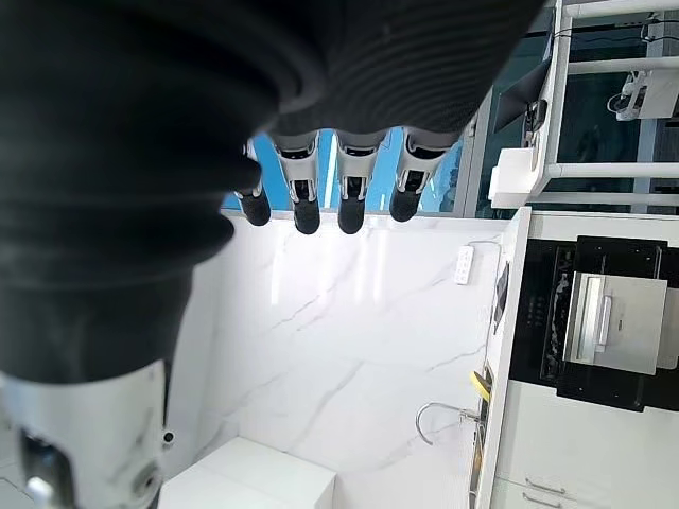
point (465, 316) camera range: 6.2 feet.
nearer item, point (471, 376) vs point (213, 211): Point (213, 211).
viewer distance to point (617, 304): 3.3 feet.
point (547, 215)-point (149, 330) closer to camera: Point (149, 330).
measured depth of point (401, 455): 6.6 feet.
